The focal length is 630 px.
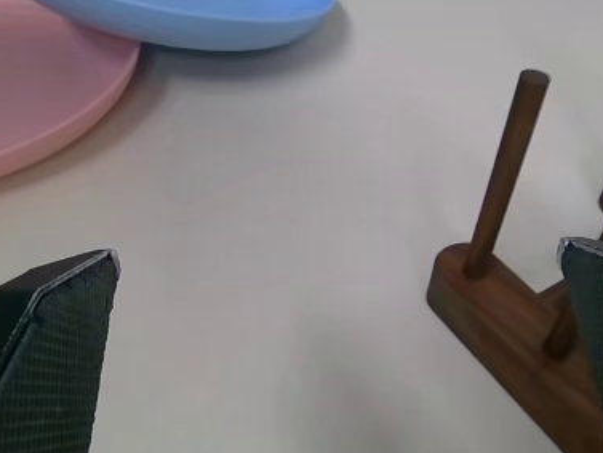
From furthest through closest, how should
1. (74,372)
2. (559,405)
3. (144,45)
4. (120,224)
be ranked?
(144,45)
(120,224)
(559,405)
(74,372)

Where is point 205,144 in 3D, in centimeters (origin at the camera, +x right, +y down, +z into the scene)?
(-4.4, -3.7, 28.8)

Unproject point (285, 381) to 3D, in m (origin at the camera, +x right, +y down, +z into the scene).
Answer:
(-0.005, 0.050, 0.205)

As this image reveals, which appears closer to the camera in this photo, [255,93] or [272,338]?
[272,338]

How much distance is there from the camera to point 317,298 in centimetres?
23.0

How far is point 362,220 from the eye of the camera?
25.9cm

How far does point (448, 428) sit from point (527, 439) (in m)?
0.024

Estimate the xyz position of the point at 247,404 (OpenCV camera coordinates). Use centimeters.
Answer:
(-1.7, 5.6, 19.9)

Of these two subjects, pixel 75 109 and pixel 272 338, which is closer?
pixel 272 338

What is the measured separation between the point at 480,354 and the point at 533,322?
0.021m

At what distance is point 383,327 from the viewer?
223 millimetres

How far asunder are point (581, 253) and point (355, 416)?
117 millimetres

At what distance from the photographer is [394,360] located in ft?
0.700

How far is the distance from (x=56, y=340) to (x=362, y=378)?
5.79 inches

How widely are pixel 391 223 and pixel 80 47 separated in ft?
0.643

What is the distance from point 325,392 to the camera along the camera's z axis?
20.3 cm

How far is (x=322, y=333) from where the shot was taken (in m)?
0.220

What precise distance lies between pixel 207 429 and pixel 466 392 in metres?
0.084

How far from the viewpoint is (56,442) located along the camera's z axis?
0.240ft

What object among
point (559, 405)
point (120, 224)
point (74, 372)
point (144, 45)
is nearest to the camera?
point (74, 372)

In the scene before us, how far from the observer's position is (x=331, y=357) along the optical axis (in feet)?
0.699

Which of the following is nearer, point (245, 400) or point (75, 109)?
point (245, 400)

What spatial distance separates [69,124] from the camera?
263 millimetres
